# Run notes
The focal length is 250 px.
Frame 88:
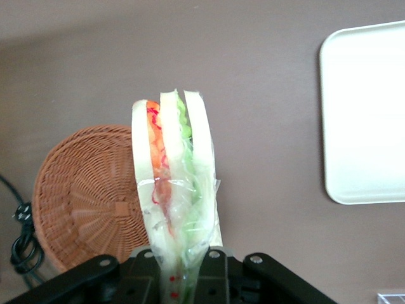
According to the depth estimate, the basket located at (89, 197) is 17.2 inches from the camera.
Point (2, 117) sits 18.3 inches from the camera.
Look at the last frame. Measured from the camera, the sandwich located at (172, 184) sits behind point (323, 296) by 1.7 inches.
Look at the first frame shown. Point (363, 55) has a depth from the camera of 14.4 inches.
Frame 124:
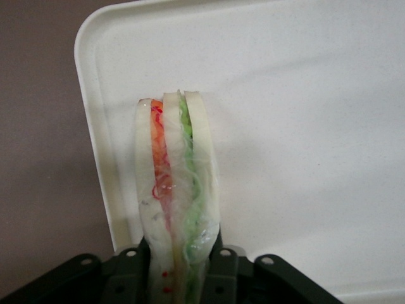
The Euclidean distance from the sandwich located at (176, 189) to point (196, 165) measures 0.7 inches.
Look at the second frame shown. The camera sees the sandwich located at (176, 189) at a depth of 5.0 inches.
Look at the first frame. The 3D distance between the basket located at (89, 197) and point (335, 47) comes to 18.6 inches.
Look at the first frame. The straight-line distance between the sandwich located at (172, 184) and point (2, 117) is 19.6 inches.
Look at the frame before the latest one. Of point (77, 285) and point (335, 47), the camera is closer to point (77, 285).
